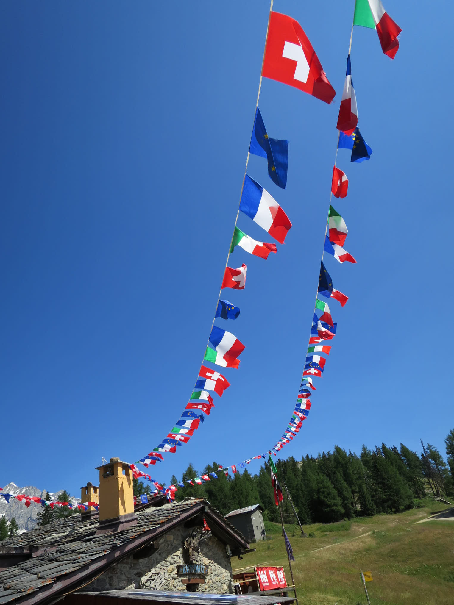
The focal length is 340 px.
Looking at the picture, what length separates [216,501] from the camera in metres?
52.1

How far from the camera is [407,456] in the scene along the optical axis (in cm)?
7731

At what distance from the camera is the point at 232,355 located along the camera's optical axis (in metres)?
8.10

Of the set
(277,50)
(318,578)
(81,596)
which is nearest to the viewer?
(277,50)

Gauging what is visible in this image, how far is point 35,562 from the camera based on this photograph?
8312mm

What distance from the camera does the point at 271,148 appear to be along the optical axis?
5.22 meters

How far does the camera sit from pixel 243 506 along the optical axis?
5431 cm

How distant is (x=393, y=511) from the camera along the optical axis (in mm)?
56812

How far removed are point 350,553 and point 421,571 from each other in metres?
7.76

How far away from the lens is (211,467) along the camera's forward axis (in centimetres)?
5828

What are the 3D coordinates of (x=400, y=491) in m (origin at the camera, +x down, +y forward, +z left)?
(31.69, 57.53, -29.14)

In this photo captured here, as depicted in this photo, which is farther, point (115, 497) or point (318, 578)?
point (318, 578)

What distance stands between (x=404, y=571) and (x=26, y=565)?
25.9 m

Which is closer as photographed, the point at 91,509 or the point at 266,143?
the point at 266,143

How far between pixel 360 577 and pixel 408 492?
45.4 metres

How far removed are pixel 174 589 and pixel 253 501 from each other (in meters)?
55.0

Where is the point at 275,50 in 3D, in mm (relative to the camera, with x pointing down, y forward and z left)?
(-3265, 4441, -625)

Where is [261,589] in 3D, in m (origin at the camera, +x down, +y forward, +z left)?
(10.17, 12.12, -1.22)

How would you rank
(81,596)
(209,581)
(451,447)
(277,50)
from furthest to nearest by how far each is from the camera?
1. (451,447)
2. (209,581)
3. (81,596)
4. (277,50)

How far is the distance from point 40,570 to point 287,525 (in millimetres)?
59100

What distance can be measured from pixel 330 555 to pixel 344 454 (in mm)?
43488

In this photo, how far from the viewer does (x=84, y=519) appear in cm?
1462
